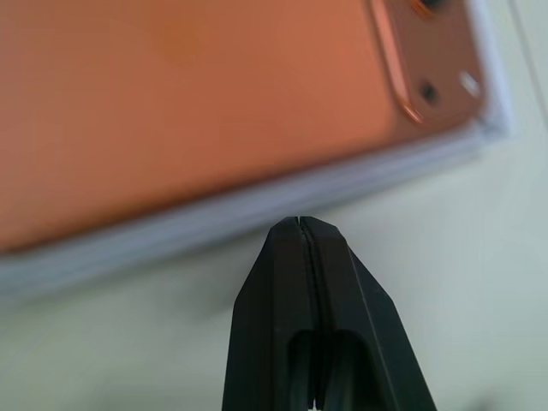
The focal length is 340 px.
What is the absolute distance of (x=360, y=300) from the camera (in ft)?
0.204

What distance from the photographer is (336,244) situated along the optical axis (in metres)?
0.074

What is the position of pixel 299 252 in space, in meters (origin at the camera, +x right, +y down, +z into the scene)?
(0.006, 0.010, 0.072)

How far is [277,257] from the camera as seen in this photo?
0.070 metres

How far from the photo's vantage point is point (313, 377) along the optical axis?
0.060 metres

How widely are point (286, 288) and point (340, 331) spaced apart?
0.49 inches

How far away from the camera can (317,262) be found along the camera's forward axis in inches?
2.75

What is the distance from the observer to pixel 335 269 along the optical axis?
0.067 m

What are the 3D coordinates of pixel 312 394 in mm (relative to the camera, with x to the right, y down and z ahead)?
(8, 34, 61)

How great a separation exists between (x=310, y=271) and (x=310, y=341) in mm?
16

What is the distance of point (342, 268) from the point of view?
0.068 meters

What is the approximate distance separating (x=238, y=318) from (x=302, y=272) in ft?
0.050

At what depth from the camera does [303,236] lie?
0.080 metres

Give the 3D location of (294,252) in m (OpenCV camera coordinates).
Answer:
(0.005, 0.010, 0.072)

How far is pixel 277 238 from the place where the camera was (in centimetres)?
7.6
